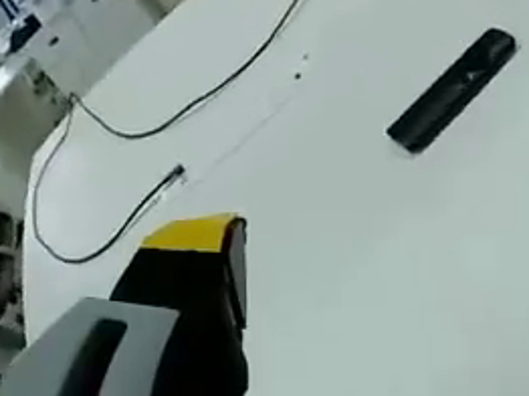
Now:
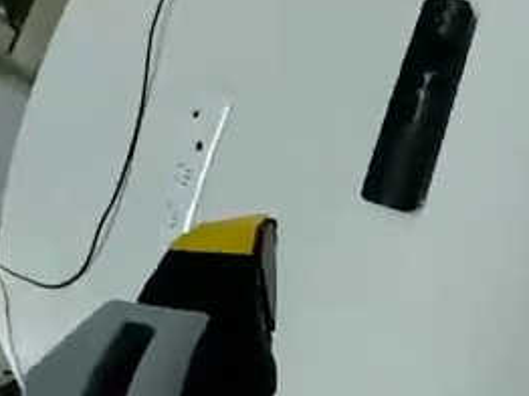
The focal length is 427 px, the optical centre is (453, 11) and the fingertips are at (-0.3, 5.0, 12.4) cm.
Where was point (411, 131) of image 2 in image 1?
[440, 105]
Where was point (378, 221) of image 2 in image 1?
[391, 154]
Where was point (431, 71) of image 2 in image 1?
[473, 72]
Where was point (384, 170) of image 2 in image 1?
[410, 122]
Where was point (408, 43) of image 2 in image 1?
[464, 52]
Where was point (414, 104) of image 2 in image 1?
[451, 89]
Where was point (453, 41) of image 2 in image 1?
[494, 61]
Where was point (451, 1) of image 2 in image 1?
[505, 35]
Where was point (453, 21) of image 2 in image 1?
[500, 49]
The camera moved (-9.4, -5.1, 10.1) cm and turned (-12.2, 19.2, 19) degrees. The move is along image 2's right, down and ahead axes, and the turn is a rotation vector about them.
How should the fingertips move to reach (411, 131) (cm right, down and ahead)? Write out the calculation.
Match in image 1: (440, 105)
Lens distortion: small
Without the rotation = (440, 105) rotated by (12.2, -19.2, -19) degrees = (312, 40)
Shift in x = 312 − 411 = -99 px
Pixels from centre = 312 − 453 = -141 px
Depth = (focal length × move right − pixels from centre × move ahead) ÷ shift = (427 × (-9.4) − (-141) × 10.1) ÷ (-99) = (-4013.8 − (-1424.1)) ÷ (-99) = -2589.7 ÷ (-99) = 26.2 cm
Right of the camera ≈ -2.6 cm
Down from the camera ≈ 7.6 cm
From the fingertips = (right, down, depth) − fingertips = (-2.6, 7.6, 26.2) − (-0.3, 5.0, 12.4) = (-2.3, 2.6, 13.8) cm
If I closed now, would that point be between the fingertips? no
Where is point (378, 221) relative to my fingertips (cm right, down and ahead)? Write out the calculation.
Match in image 1: (391, 154)
Lens distortion: too large to triangulate
Depth ≈ 24.9 cm
Right of the camera ≈ -4.8 cm
Down from the camera ≈ 13.5 cm
From the fingertips = (right, down, depth) − fingertips = (-4.8, 13.5, 24.9) − (-0.3, 5.0, 12.4) = (-4.5, 8.5, 12.5) cm
If I closed now, would that point be between the fingertips? no
